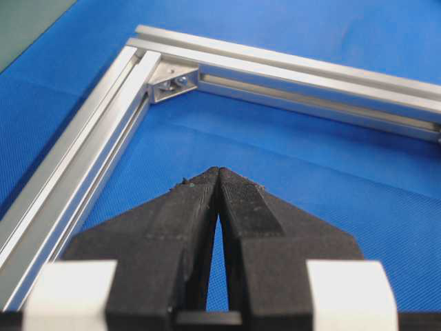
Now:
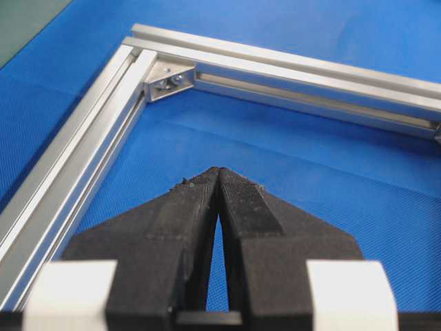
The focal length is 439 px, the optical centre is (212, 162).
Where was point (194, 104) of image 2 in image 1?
[197, 105]
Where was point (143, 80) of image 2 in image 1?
[147, 81]
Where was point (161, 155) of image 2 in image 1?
[164, 156]
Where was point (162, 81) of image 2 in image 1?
[165, 82]
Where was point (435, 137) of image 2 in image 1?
[439, 140]
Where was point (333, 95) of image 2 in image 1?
[335, 97]
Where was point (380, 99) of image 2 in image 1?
[381, 101]
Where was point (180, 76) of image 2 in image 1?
[183, 77]
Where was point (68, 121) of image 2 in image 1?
[73, 121]
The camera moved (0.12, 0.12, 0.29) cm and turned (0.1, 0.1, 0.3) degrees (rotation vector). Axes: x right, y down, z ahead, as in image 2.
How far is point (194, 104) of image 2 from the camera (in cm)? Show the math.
In image 1: (197, 105)
Lens distortion: small
With the camera's turn undone = (197, 105) rotated by (-0.1, -0.1, -0.3) degrees = (196, 106)
Shift in x = 196 - 194 = 2 px, too small to triangulate
Depth by eye ≈ 32.3 cm
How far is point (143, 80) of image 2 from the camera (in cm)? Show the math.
In image 1: (147, 81)
Lens distortion: small
With the camera's turn undone = (147, 81) rotated by (-0.1, -0.1, -0.3) degrees = (146, 82)
Shift in x = 146 - 143 = 3 px, too small to triangulate
Depth by eye ≈ 30.9 cm
